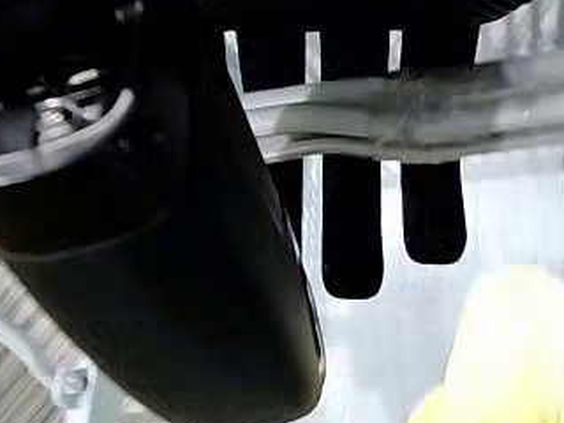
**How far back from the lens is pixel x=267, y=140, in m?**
0.105 metres

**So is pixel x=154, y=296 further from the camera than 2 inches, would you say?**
yep

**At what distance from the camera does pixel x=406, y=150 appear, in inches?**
3.9 inches

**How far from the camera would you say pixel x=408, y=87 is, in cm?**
9.8 centimetres

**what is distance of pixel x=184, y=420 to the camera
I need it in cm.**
8.4 centimetres

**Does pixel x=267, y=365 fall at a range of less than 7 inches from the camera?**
yep

